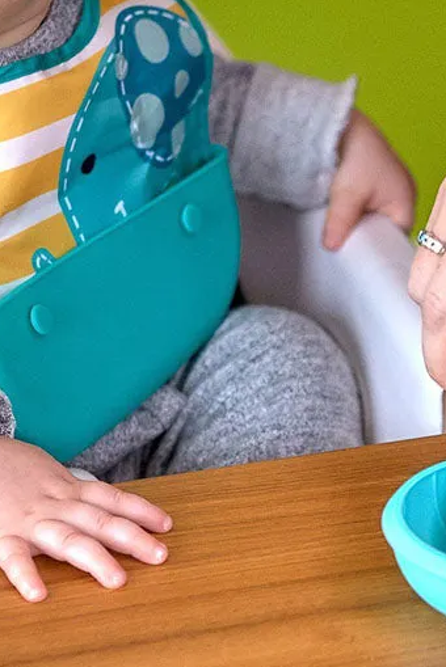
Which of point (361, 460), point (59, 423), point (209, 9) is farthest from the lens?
point (209, 9)

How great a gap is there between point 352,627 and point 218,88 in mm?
696

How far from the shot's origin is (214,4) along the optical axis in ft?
6.01

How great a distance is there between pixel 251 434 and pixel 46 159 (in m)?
0.24

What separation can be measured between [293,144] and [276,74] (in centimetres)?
8

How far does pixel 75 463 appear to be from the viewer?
3.31 ft

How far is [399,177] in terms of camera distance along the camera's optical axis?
1130mm

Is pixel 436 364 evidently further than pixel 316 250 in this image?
No

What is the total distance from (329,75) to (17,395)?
109 cm

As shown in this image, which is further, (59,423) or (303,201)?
(303,201)

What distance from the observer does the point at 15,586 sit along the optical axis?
64 centimetres

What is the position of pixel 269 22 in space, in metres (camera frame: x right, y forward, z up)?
(0.06, 1.86, 0.40)

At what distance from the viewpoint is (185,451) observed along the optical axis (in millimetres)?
1042

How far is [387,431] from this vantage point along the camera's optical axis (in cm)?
100

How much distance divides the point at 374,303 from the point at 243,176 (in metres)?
0.22

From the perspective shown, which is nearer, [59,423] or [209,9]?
[59,423]

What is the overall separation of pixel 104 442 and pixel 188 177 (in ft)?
0.68

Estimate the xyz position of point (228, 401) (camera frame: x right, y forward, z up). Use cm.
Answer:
(0, 105, -5)

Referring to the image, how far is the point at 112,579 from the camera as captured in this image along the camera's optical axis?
0.63 metres

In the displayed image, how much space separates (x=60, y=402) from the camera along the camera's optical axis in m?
0.96

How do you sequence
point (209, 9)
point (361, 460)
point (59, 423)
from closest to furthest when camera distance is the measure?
point (361, 460) → point (59, 423) → point (209, 9)

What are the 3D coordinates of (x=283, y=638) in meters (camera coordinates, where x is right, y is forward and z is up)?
(0.02, 0.57, -0.12)

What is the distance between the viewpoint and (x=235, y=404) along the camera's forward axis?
104 centimetres
